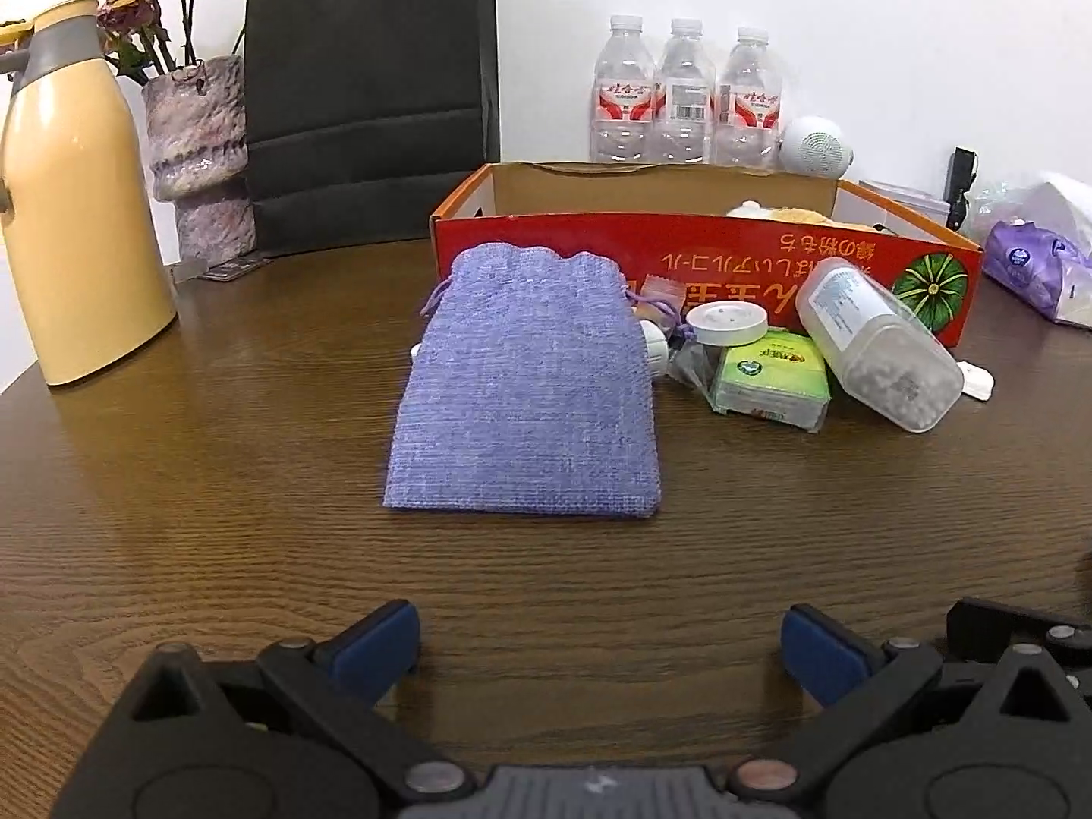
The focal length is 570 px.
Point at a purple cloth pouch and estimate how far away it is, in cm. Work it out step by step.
Pixel: (524, 394)
Endpoints: (408, 374), (652, 384)
Span in pixels = sqrt((652 - 408)**2 + (384 - 374)**2) = 244 px
Real span ~ 9.6 cm
Depth = focal length * real span / span in pixels = 570 * 9.6 / 244 = 22.4 cm
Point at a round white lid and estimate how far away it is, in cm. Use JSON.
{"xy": [732, 323], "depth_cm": 26.0}
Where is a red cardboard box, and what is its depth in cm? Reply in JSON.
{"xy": [706, 247], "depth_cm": 27.5}
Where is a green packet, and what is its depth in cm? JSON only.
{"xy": [769, 375], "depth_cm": 23.7}
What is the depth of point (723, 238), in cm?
27.3
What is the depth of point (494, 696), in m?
0.140
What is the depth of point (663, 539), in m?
0.188
